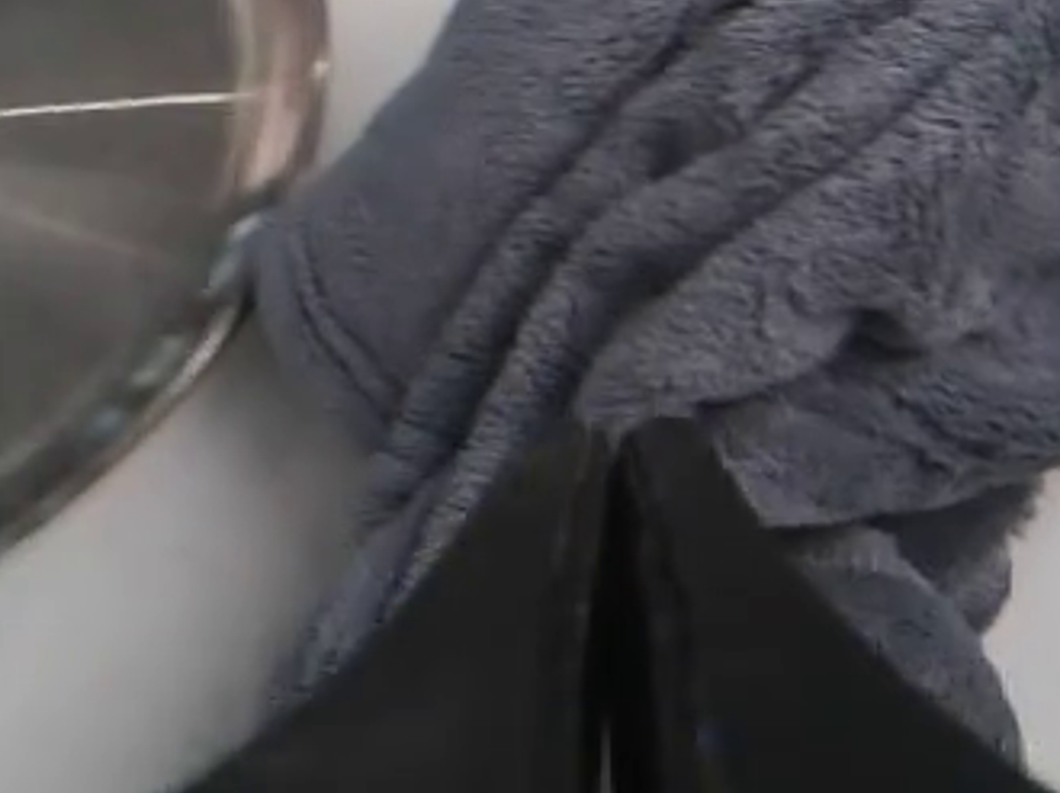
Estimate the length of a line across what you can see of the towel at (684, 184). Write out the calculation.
Physical size ≈ 13.1 cm
Opposite edges: (455, 10), (1055, 468)
Apparent size = √((1055 - 455)² + (468 - 10)²) = 755 px
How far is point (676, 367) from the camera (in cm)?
23.0
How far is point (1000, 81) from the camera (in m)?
0.230
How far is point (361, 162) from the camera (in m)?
0.309
